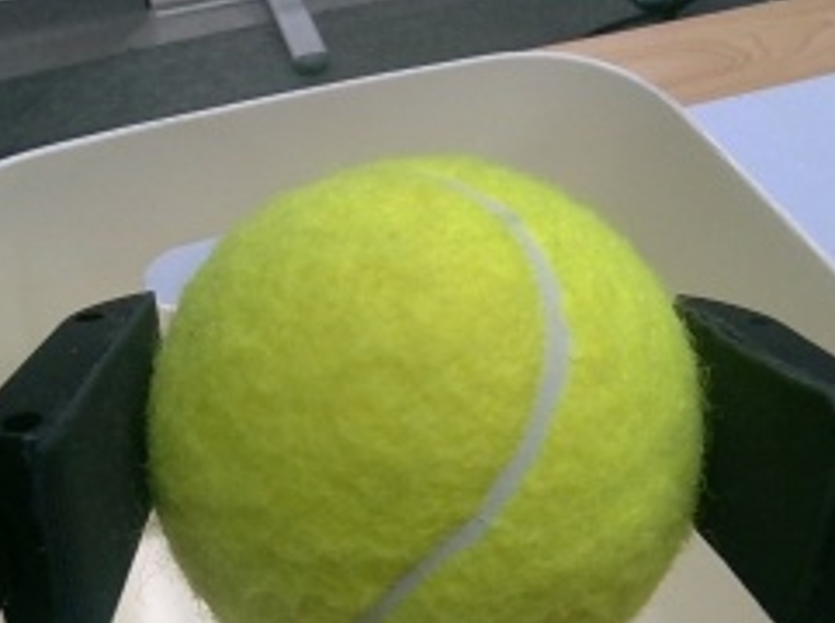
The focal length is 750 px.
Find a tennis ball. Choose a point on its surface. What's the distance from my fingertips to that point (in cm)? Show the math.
Where the fingertips would meet: pixel (396, 379), depth ≈ 10.8 cm
Tennis ball: pixel (427, 385), depth ≈ 7.6 cm
Forward = object depth - fingertip depth = 7.6 - 10.8 = -3.2 cm
Right of the fingertips ≈ 0.2 cm
Down from the fingertips ≈ 0.2 cm
Straight-line distance = √(forward² + right² + down²) = √((-3.2)² + 0.2² + 0.2²) = 3.2 cm
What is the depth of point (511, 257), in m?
0.081
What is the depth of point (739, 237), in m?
0.168
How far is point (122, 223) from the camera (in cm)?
18.4
